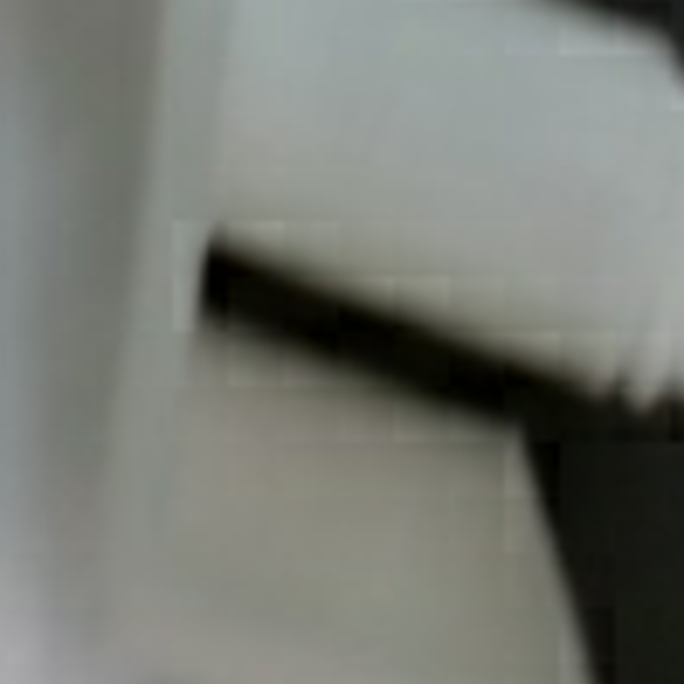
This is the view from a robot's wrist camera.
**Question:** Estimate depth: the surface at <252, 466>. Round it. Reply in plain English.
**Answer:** From the lens, the surface at <252, 466> is about 8 centimeters away.

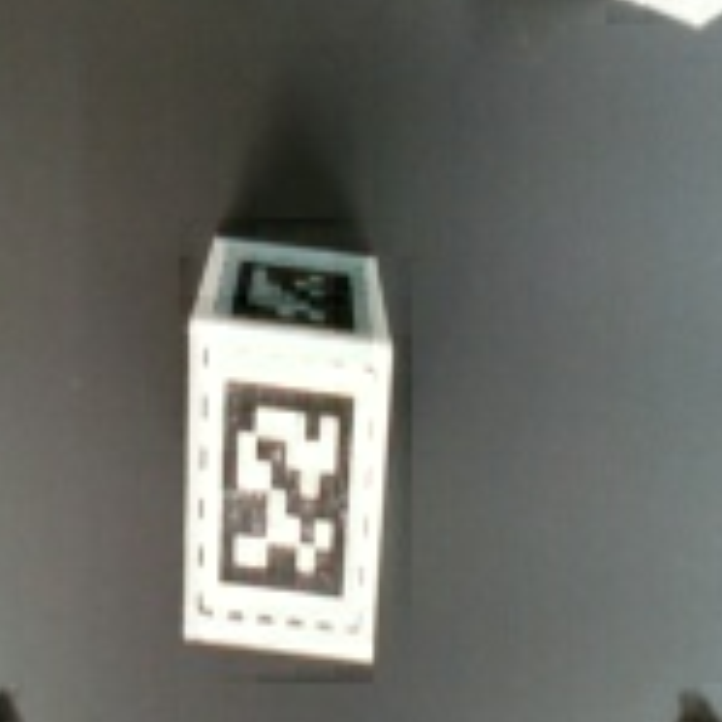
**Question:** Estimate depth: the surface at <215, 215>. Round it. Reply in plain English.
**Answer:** From the lens, the surface at <215, 215> is about 14 centimeters away.

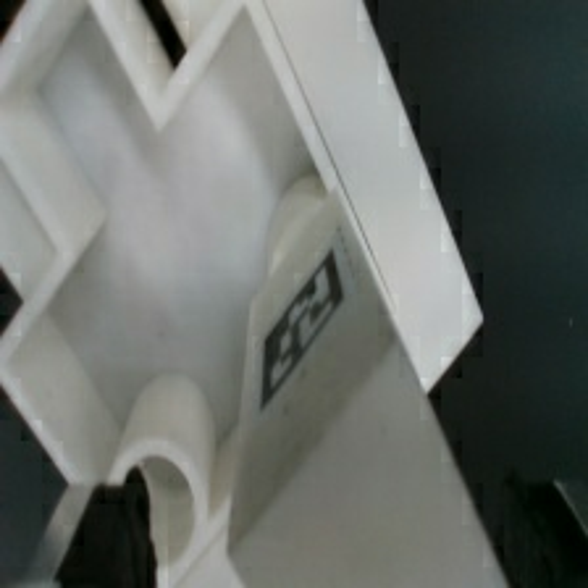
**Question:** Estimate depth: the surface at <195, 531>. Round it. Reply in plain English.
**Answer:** From the lens, the surface at <195, 531> is about 15 centimeters away.

